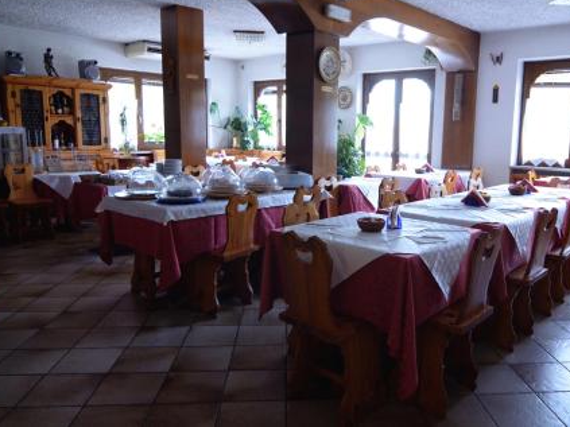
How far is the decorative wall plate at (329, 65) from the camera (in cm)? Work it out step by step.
Opposite edges: (329, 46), (328, 84)
True size ≈ 35.9 cm
Size in the image = √((329 − 328)² + (84 − 46)²) = 38 px
Focal length ≈ 480 px
Depth = focal length × true size / size in the image = 480 × 35.9 / 38 = 453.5 cm
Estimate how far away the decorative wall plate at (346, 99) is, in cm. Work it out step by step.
Opposite edges: (345, 86), (345, 109)
True size ≈ 38.9 cm
Size in the image = 109 − 86 = 23 px
Depth = focal length × true size / size in the image = 480 × 38.9 / 23 = 811.8 cm
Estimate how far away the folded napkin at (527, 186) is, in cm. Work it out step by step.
Opposite edges: (523, 178), (534, 192)
True size ≈ 15.5 cm
Size in the image = √((534 − 523)² + (192 − 178)²) = 18 px
Depth = focal length × true size / size in the image = 480 × 15.5 / 18 = 413.3 cm
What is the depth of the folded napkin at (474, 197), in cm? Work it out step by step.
Opposite edges: (461, 200), (487, 200)
True size ≈ 17.7 cm
Size in the image = 487 − 461 = 26 px
Depth = focal length × true size / size in the image = 480 × 17.7 / 26 = 326.8 cm
